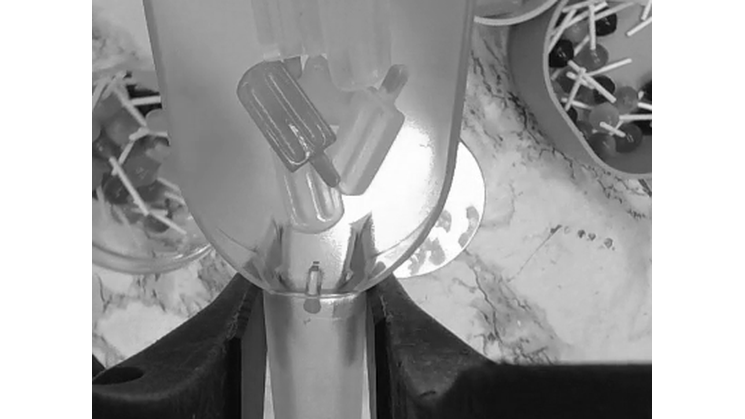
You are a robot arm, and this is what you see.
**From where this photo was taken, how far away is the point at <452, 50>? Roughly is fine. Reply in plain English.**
The z-distance from the camera to the point at <452, 50> is 0.10 metres.

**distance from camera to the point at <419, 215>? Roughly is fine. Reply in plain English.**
The point at <419, 215> is at a depth of 0.12 metres.

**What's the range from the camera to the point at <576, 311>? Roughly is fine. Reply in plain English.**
In this image, the depth of the point at <576, 311> is roughly 0.33 metres.

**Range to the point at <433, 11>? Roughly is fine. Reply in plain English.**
The distance from the camera to the point at <433, 11> comes out to 0.10 metres.

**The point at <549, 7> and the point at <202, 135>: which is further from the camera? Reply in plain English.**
Seen from the camera, of the point at <549, 7> and the point at <202, 135> the further one is the point at <549, 7>.

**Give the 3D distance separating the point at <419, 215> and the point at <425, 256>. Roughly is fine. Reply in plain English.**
As the crow flies, the point at <419, 215> to the point at <425, 256> is 0.17 metres.

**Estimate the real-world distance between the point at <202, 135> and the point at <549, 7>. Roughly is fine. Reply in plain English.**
The point at <202, 135> and the point at <549, 7> are 0.18 metres apart.

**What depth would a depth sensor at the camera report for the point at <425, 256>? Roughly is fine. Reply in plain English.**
From the lens, the point at <425, 256> is about 0.28 metres away.

